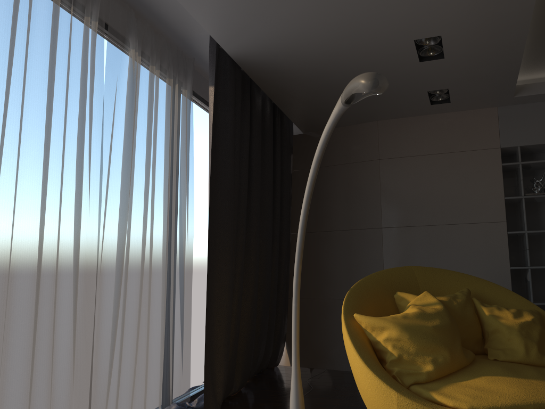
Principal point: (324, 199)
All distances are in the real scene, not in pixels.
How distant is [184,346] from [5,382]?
1.54 metres

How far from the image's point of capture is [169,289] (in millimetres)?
3317

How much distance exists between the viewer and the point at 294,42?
3.15 metres

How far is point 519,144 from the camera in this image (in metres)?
4.36

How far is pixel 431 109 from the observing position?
4511 millimetres

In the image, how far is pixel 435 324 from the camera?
2534 millimetres

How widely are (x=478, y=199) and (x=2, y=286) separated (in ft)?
12.2

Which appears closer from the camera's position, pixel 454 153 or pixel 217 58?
pixel 217 58

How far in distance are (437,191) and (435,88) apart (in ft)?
3.39

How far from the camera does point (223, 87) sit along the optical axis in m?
3.56

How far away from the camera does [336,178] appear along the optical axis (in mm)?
4950

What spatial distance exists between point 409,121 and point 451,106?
450 mm

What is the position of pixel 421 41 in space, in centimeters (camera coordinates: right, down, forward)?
(67, -108, 321)

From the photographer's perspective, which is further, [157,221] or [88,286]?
[157,221]

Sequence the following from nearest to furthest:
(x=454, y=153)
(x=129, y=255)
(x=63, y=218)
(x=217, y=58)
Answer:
1. (x=63, y=218)
2. (x=129, y=255)
3. (x=217, y=58)
4. (x=454, y=153)

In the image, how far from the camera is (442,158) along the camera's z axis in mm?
4563

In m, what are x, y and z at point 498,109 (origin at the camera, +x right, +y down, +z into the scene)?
(1.67, -0.86, 4.47)

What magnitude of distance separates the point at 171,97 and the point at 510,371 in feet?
9.25

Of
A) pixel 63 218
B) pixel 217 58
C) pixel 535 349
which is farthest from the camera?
pixel 217 58

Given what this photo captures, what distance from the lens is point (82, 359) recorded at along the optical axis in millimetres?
2462

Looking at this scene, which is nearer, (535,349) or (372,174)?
(535,349)

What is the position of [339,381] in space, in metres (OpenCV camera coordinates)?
(0.14, 1.63, 4.22)

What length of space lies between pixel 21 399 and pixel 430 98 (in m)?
3.72
